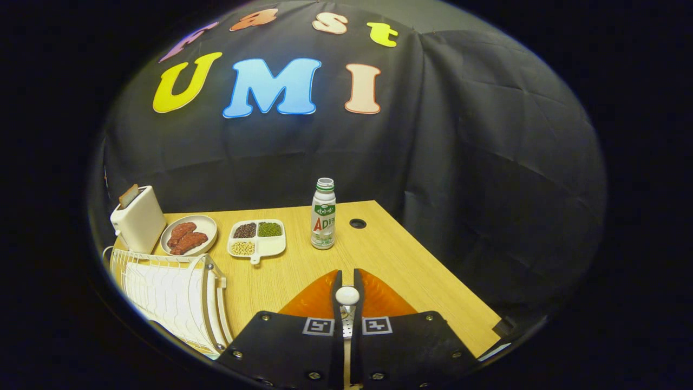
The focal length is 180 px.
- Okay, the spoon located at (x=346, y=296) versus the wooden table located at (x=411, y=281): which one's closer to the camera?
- the spoon
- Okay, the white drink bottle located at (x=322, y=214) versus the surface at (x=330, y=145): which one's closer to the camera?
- the white drink bottle located at (x=322, y=214)
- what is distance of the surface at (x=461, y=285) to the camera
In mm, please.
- 321 millimetres
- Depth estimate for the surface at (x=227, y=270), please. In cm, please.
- 29.8 centimetres
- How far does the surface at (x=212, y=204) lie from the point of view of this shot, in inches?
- 21.8 inches
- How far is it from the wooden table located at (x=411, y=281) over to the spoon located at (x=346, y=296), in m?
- 0.317 metres
